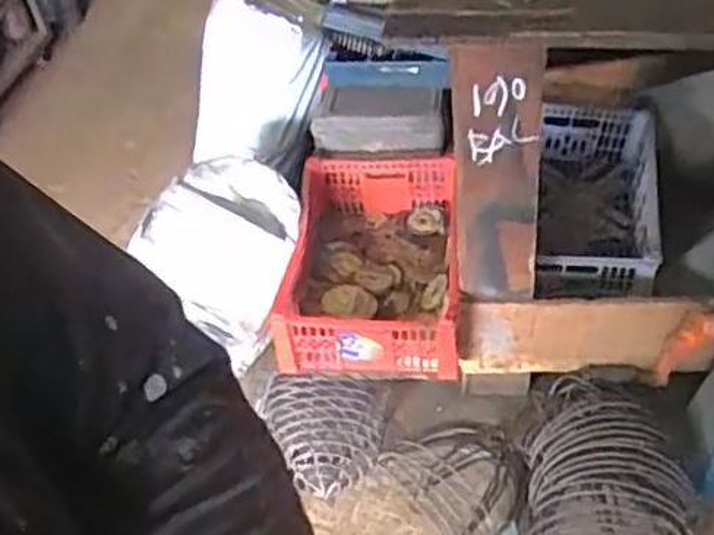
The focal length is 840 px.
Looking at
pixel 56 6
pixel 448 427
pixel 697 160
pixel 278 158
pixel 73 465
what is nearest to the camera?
pixel 73 465

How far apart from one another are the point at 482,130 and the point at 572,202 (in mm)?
559

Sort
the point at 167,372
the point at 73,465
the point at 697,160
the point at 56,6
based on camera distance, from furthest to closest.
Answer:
the point at 56,6 → the point at 697,160 → the point at 167,372 → the point at 73,465

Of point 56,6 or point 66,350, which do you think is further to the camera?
point 56,6

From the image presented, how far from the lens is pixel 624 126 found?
1652 mm

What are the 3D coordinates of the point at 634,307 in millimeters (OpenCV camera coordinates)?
(450, 65, 1351)

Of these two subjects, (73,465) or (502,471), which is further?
(502,471)

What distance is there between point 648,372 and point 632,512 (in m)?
0.27

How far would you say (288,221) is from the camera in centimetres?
152.7

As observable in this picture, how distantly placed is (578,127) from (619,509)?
2.568ft

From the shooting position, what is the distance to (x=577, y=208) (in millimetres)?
1675

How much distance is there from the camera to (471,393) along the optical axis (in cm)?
155.8

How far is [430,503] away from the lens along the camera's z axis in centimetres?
137.5

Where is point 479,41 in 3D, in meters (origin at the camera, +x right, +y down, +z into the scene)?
(0.152, -0.282, 1.041)

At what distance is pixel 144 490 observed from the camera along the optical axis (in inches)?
12.77

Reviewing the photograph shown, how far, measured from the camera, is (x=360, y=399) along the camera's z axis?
57.27 inches

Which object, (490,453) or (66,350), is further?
(490,453)

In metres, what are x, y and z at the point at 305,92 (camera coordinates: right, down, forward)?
(-0.102, -0.345, 1.652)

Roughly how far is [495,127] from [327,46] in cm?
64.2

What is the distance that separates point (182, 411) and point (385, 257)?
125.5 cm

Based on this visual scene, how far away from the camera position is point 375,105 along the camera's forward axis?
178.2cm

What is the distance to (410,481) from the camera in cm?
138.9

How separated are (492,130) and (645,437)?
1.800 feet
